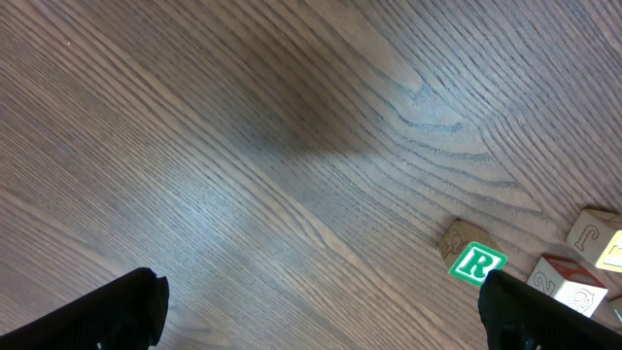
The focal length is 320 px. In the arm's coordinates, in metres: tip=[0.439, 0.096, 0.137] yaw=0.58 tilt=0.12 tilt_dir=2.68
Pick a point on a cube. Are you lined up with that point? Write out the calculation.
Cube: at (560, 277)
Where the gripper would land: (323, 154)
Gap right in the image ≈ 0.171 m
Gap up in the image ≈ -0.079 m
Image right, in the arm's axes = (cos(yaw), sin(yaw)) = (cos(0.58), sin(0.58)) = (0.836, 0.548)
Image up, in the arm's axes = (-sin(yaw), cos(yaw)) = (-0.548, 0.836)
Move = gap right × image right + gap up × image up = 0.171 × (0.836, 0.548) + (-0.079) × (-0.548, 0.836) = (0.186, 0.028) m
Goal = tip + move = (0.439, 0.096) + (0.186, 0.028) = (0.625, 0.124) m
Length of the move = √(0.186² + 0.028²) = 0.188 m
Lined up (within 0.02 m)? 0.188 ≥ 0.02, so no
